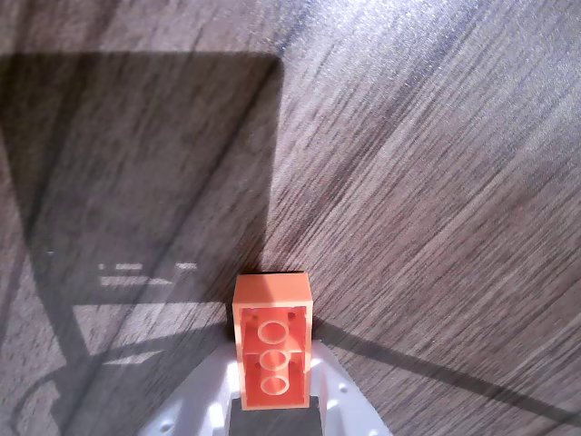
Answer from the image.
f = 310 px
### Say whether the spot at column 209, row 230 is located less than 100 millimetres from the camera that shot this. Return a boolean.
true

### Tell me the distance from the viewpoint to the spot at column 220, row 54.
Its depth is about 55 millimetres.

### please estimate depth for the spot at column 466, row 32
Depth: 53 millimetres.

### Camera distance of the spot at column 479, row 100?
It's about 58 millimetres away.

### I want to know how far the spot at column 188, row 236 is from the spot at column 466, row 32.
The distance is about 64 millimetres.

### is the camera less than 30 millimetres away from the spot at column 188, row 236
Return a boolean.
false

